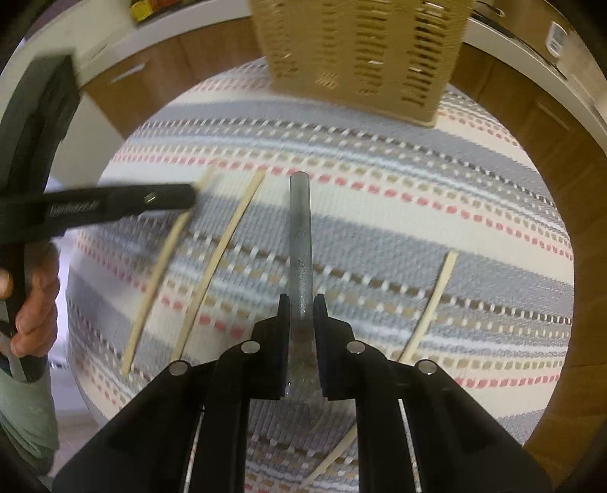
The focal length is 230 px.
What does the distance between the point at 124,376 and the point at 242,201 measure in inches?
7.54

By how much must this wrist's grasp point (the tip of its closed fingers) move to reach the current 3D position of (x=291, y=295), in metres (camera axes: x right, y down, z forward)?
(-0.008, -0.006, 0.016)

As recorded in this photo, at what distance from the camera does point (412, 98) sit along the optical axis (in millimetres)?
164

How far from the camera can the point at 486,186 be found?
160mm

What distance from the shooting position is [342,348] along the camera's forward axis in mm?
82

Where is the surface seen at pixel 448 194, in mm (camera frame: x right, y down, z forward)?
(120, -44, 162)

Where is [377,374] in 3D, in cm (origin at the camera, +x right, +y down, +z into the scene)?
(2.5, 4.2, 6.6)

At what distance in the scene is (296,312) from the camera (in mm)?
141

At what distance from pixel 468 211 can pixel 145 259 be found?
0.28 m

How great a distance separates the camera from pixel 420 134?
184mm

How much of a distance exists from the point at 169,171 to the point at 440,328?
27.4 cm

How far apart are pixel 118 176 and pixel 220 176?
0.544ft

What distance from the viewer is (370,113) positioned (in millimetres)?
199

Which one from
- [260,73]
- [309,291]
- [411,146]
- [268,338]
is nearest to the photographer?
[268,338]

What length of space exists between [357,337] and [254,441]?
0.10 m

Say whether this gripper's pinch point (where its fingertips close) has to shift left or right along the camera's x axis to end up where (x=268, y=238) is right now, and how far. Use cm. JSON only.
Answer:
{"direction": "left", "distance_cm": 2.6}

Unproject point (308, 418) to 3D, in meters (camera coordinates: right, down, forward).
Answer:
(0.004, 0.111, 0.122)

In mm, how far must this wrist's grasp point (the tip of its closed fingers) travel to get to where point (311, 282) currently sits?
23

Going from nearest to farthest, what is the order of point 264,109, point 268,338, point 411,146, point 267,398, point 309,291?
point 267,398, point 268,338, point 309,291, point 411,146, point 264,109

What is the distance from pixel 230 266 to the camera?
0.530 ft

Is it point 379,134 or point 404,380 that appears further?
point 379,134

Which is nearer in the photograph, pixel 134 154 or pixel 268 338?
pixel 268 338

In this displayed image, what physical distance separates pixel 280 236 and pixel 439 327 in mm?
128

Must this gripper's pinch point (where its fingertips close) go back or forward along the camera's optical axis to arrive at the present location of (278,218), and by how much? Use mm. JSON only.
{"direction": "forward", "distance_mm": 41}

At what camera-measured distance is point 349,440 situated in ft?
0.37

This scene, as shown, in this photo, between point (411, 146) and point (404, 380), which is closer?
point (404, 380)

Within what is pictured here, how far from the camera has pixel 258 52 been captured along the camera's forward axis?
320mm
